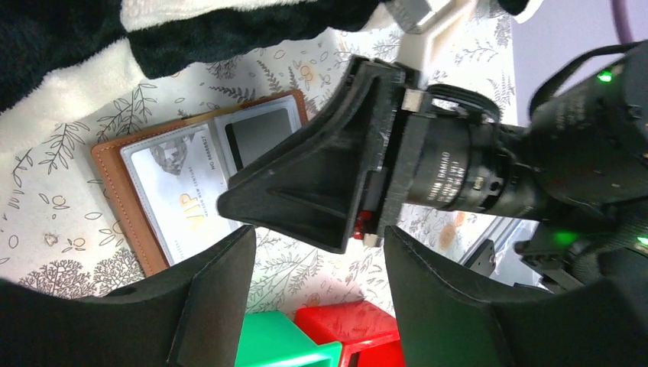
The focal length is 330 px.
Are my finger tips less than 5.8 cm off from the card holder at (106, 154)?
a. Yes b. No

b.

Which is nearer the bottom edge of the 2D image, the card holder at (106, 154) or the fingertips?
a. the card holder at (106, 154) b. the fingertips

b.

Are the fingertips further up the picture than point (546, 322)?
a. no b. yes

b.

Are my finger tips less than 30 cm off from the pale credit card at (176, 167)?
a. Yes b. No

a.

